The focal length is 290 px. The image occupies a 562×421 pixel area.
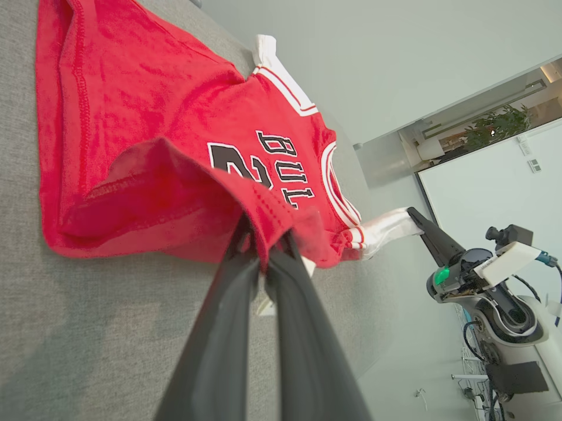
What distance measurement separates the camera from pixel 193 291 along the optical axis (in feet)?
0.632

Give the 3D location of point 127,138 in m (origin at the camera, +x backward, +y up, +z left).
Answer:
(-0.178, 0.048, 0.102)

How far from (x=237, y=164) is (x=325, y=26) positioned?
64.5 cm

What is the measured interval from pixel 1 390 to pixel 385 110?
4.042ft

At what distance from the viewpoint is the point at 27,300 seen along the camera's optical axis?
11.6cm

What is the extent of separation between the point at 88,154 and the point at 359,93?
1001 mm

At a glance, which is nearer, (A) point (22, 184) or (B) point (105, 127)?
(A) point (22, 184)

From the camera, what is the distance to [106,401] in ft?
0.447

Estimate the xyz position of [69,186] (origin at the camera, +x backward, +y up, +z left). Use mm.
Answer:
(-139, 12, 112)

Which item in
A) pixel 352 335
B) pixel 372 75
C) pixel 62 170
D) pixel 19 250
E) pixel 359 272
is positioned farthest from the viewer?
pixel 372 75

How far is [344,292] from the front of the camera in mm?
401

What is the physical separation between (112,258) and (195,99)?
158 millimetres

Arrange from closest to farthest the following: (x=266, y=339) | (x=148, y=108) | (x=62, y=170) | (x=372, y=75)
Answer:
(x=62, y=170)
(x=148, y=108)
(x=266, y=339)
(x=372, y=75)

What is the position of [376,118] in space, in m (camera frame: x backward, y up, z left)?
(-1.169, 0.367, -0.376)

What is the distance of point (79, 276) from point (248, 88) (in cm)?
26.3

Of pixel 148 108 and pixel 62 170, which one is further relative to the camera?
pixel 148 108

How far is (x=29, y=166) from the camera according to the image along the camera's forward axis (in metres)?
0.128

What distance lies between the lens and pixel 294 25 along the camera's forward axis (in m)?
0.700

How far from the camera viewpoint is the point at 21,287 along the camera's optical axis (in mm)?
115

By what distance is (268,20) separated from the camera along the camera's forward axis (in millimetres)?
672

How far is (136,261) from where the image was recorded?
164mm

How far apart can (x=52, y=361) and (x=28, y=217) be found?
0.069 m

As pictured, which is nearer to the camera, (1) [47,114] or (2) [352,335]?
(1) [47,114]
